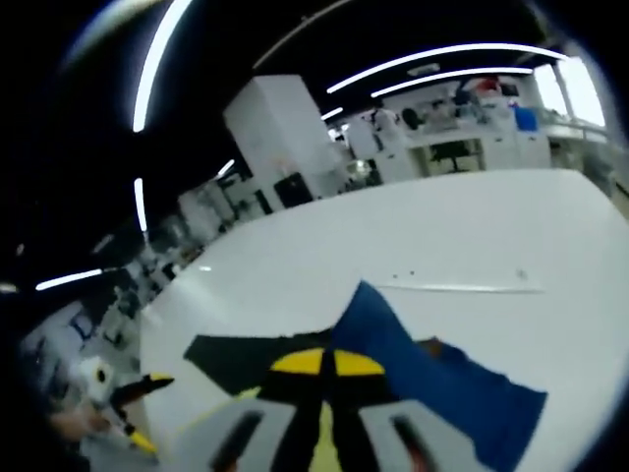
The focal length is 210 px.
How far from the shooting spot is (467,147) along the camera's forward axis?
2077 mm

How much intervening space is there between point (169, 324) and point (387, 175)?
7.436 feet

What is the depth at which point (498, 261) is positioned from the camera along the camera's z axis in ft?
0.857

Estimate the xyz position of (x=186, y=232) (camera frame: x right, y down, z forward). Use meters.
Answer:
(-3.858, -0.601, 4.810)

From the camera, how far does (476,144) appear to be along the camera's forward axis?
5.252 feet

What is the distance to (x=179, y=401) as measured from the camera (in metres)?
0.271

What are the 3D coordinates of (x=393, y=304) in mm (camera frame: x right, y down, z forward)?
(112, 81, 314)

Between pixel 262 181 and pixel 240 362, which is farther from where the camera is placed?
pixel 262 181

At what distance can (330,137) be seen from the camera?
115.59 inches

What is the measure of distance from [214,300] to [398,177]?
2.076 meters

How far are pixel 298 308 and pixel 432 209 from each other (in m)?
0.437

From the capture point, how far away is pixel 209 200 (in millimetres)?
5276

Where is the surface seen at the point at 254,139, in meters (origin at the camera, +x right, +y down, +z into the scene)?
(-1.032, -1.688, 2.562)

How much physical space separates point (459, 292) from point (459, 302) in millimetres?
20

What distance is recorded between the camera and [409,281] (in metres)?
0.337

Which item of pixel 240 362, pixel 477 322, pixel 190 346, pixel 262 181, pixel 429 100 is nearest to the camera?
pixel 477 322

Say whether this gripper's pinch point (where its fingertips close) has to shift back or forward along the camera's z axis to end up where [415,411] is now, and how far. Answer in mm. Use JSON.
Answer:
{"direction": "back", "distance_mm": 76}

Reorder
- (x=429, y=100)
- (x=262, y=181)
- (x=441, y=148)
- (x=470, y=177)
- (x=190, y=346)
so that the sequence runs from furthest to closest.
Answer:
(x=429, y=100)
(x=262, y=181)
(x=441, y=148)
(x=470, y=177)
(x=190, y=346)

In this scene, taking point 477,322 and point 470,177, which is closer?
point 477,322

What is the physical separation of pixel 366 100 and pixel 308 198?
477.0 centimetres

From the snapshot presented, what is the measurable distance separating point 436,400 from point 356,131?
2403mm

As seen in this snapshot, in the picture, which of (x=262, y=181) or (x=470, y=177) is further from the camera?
(x=262, y=181)

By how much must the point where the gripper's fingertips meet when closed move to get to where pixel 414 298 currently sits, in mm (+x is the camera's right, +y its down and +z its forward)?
(132, 15, 174)

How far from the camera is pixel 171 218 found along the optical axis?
446.3cm

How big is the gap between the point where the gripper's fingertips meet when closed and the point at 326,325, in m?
0.220

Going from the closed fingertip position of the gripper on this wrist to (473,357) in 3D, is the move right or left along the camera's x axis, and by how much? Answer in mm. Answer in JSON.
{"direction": "right", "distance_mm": 165}

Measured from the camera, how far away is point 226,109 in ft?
7.925
